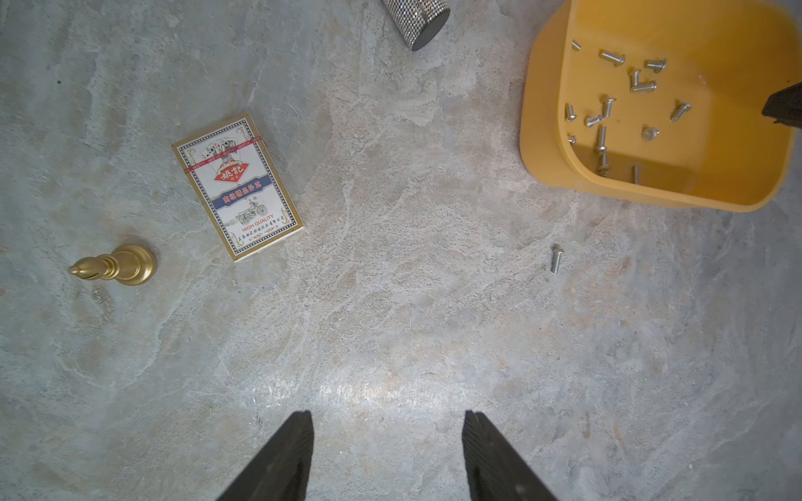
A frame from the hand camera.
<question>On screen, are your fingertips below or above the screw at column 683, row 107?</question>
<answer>Below</answer>
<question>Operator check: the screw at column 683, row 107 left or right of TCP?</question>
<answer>Right</answer>
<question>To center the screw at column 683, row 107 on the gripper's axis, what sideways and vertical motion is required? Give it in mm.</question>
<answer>304 mm to the right, 89 mm up</answer>
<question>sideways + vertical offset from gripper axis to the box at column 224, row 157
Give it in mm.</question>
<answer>121 mm to the left, 58 mm up</answer>
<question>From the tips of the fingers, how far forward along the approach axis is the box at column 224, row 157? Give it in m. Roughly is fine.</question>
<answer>Roughly 0.15 m</answer>
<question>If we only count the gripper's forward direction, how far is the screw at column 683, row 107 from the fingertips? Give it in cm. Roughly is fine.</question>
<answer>Roughly 27 cm</answer>
